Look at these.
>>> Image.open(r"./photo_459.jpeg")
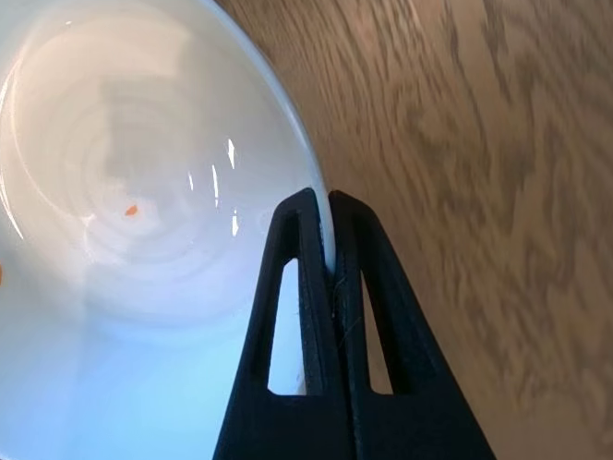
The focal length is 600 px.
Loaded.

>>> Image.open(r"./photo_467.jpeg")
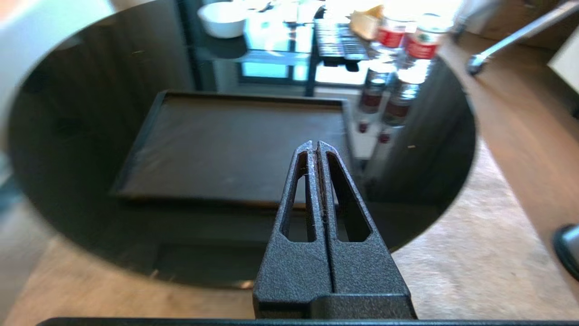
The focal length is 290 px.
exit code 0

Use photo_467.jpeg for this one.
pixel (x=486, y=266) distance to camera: 35 inches.
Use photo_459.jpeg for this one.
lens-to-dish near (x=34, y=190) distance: 7 inches.
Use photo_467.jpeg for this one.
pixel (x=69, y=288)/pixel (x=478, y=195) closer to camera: Pixel (x=69, y=288).
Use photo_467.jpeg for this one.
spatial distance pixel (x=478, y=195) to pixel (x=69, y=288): 50 inches.
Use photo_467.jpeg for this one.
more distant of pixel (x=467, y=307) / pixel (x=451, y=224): Pixel (x=451, y=224).
